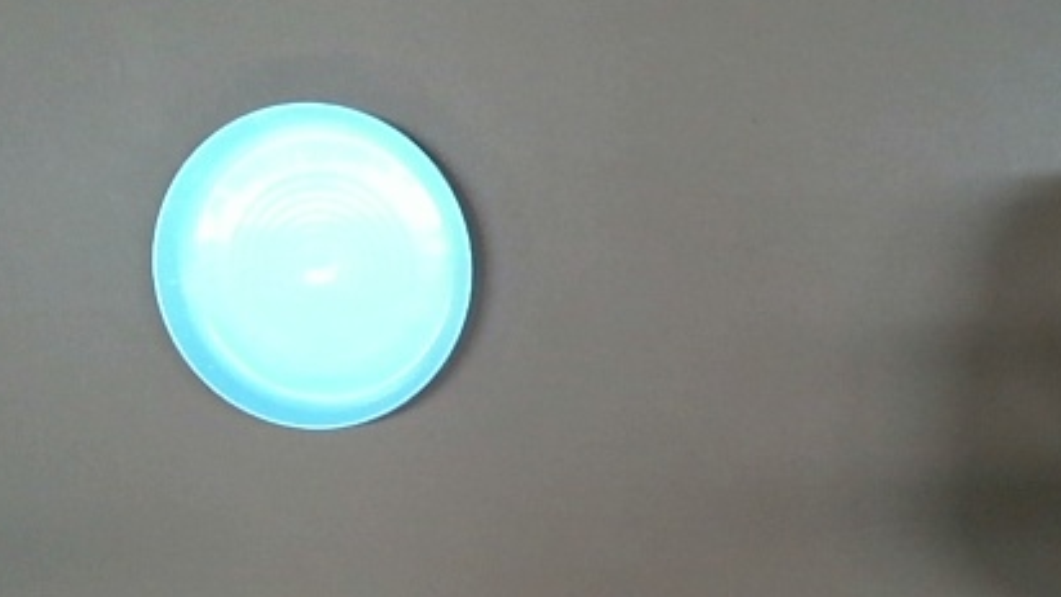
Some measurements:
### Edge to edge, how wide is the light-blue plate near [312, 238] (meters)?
0.184

